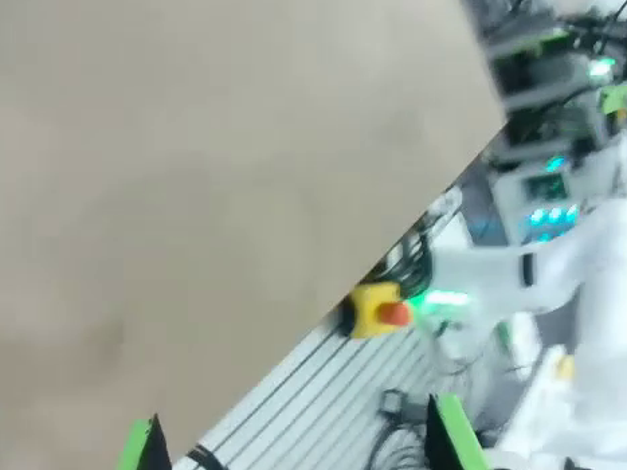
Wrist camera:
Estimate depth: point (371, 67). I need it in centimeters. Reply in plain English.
The range from the camera to point (371, 67) is 61.4 cm.

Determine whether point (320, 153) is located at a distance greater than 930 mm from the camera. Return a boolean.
False

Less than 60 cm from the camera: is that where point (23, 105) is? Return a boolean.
True

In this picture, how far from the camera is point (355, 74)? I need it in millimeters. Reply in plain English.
The camera is separated from point (355, 74) by 591 mm.

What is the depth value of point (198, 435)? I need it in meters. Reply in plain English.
Point (198, 435) is at a depth of 0.416 m.

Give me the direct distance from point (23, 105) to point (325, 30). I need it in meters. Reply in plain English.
A string stretched from point (23, 105) to point (325, 30) would measure 0.367 m.

